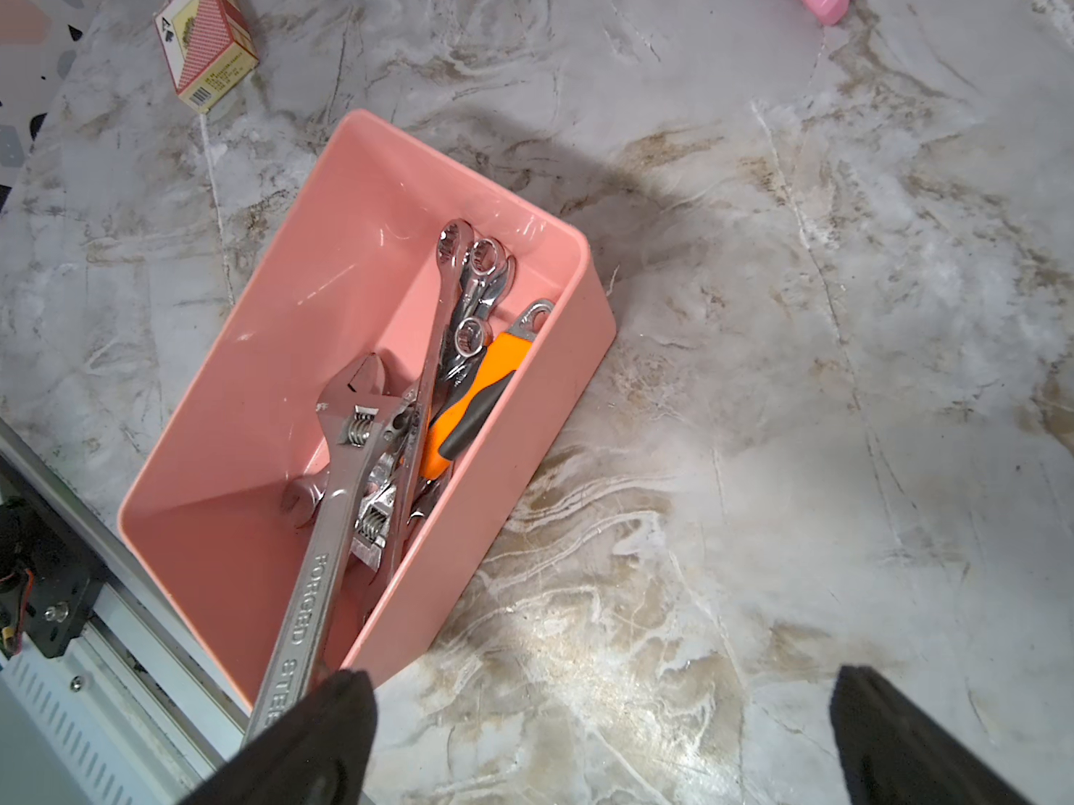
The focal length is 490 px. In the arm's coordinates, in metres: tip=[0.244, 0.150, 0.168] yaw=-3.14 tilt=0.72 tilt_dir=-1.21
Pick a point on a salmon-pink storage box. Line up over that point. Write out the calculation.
Salmon-pink storage box: pixel (338, 298)
Where the gripper would land: (702, 591)
Offset right in the image ≈ -0.196 m
Offset up in the image ≈ 0.147 m
Image right, in the arm's axes = (cos(yaw), sin(yaw)) = (cos(-3.14), sin(-3.14)) = (-1.000, -0.002)
Image up, in the arm's axes = (-sin(yaw), cos(yaw)) = (0.002, -1.000)
Move = offset right × image right + offset up × image up = -0.196 × (-1.000, -0.002) + 0.147 × (0.002, -1.000) = (0.196, -0.147) m
Target = tip + move = (0.244, 0.150) + (0.196, -0.147) = (0.440, 0.003) m
Distance to move = √(0.196² + (-0.147)²) = 0.245 m
Already lined up (within 0.02 m)? 0.245 ≥ 0.02, so no
